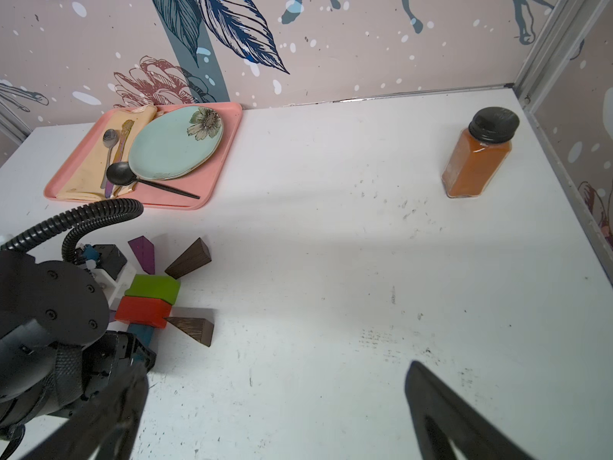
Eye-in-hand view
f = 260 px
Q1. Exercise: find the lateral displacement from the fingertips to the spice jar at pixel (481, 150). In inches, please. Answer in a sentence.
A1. Compared with the fingertips, the spice jar at pixel (481, 150) sits off to the side by 9.1 in right.

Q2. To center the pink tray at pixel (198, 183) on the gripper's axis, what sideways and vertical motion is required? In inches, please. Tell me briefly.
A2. Go 5.8 in left and 2.1 in down.

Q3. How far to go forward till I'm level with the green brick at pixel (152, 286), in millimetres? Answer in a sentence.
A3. To be level with the green brick at pixel (152, 286), the gripper must still advance 214 mm.

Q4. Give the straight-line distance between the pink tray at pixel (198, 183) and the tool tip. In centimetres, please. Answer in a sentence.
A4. The pink tray at pixel (198, 183) sits 41.8 cm from the gripper's fingertips.

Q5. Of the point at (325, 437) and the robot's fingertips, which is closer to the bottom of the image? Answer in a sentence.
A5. The point at (325, 437) is nearer the bottom of the image than the robot's fingertips.

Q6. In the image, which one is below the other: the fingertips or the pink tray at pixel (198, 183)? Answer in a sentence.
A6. The fingertips appear below the pink tray at pixel (198, 183) in the image.

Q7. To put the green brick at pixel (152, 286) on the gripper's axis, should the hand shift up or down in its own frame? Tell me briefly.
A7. Go down.

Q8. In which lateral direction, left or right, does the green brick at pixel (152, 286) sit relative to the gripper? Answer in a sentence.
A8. Compared with the jaws, the green brick at pixel (152, 286) is off to the left.

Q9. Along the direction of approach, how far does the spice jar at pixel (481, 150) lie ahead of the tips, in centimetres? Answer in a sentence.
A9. Only counting the approach direction, the spice jar at pixel (481, 150) is forward of the fingertip plane by 23.7 cm.

